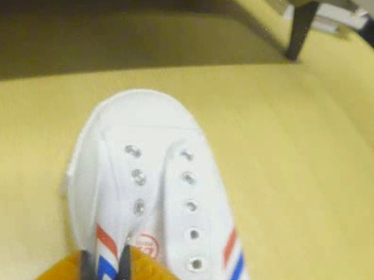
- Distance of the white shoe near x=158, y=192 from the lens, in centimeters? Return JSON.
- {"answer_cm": 15.0}
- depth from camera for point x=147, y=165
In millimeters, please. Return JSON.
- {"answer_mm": 155}
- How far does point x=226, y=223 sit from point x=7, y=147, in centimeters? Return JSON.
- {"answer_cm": 14.6}
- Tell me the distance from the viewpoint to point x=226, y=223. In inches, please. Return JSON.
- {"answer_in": 5.9}
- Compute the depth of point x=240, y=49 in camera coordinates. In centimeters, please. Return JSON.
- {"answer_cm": 34.2}
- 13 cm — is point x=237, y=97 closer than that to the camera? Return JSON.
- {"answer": false}
